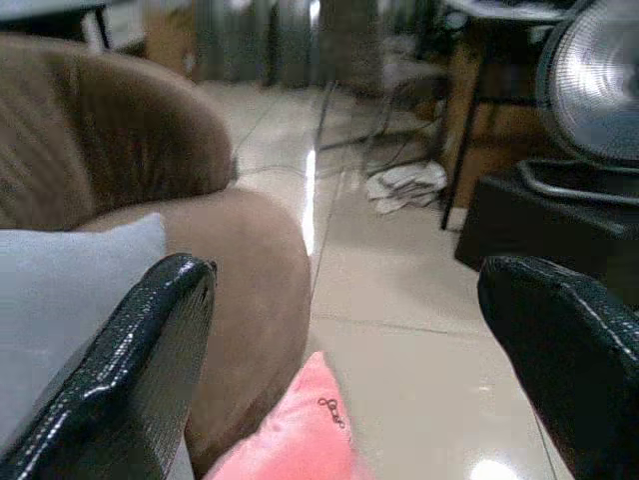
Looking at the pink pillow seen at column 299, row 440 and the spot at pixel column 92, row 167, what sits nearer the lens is the pink pillow seen at column 299, row 440.
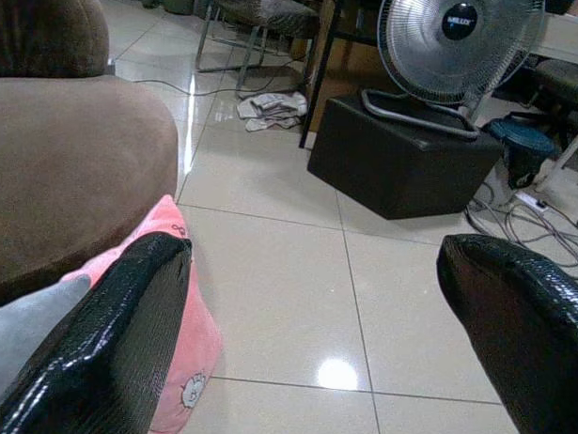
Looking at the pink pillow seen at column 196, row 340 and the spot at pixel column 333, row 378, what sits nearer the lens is the pink pillow seen at column 196, row 340.
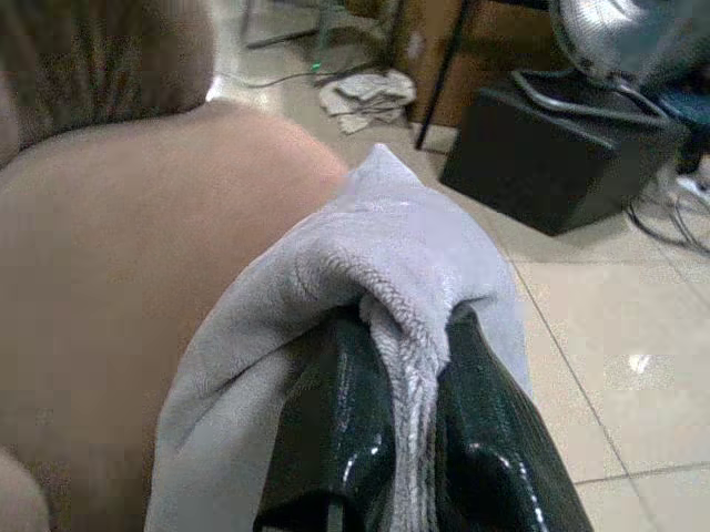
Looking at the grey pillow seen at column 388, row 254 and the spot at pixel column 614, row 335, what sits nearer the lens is the grey pillow seen at column 388, row 254.
